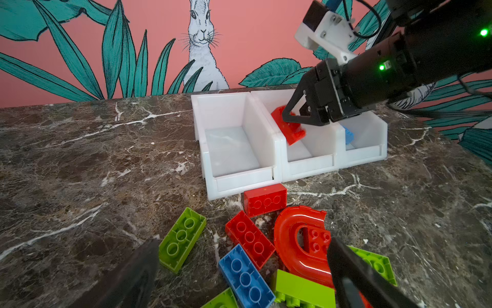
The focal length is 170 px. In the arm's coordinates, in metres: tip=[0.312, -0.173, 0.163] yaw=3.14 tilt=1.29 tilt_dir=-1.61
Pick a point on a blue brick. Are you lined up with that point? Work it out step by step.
Blue brick: pixel (255, 295)
Where the gripper would land if lowered straight down: (224, 297)
Offset right in the picture ≈ 0.034 m
Offset up in the picture ≈ 0.001 m
Picture right, in the arm's axes = (cos(yaw), sin(yaw)) = (cos(3.14), sin(3.14)) = (-1.000, 0.002)
Picture up, in the arm's axes = (-sin(yaw), cos(yaw)) = (-0.002, -1.000)
Move = offset right · picture right + offset up · picture up = 0.034 · (-1.000, 0.002) + 0.001 · (-0.002, -1.000) = (-0.034, -0.001) m
New position = tip + move = (0.312, -0.173) + (-0.034, -0.001) = (0.278, -0.174) m
Distance to move = √((-0.034)² + (-0.001)²) = 0.034 m
Lined up (within 0.02 m)? 0.034 ≥ 0.02, so no
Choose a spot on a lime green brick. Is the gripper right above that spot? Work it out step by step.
Lime green brick: pixel (303, 293)
Where the gripper would land if lowered straight down: (224, 297)
Offset right in the picture ≈ 0.083 m
Offset up in the picture ≈ 0.001 m
Picture right, in the arm's axes = (cos(yaw), sin(yaw)) = (cos(3.14), sin(3.14)) = (-1.000, 0.002)
Picture up, in the arm's axes = (-sin(yaw), cos(yaw)) = (-0.002, -1.000)
Move = offset right · picture right + offset up · picture up = 0.083 · (-1.000, 0.002) + 0.001 · (-0.002, -1.000) = (-0.083, -0.001) m
New position = tip + move = (0.312, -0.173) + (-0.083, -0.001) = (0.229, -0.174) m
Distance to move = √((-0.083)² + (-0.001)²) = 0.083 m
Lined up (within 0.02 m)? 0.083 ≥ 0.02, so no
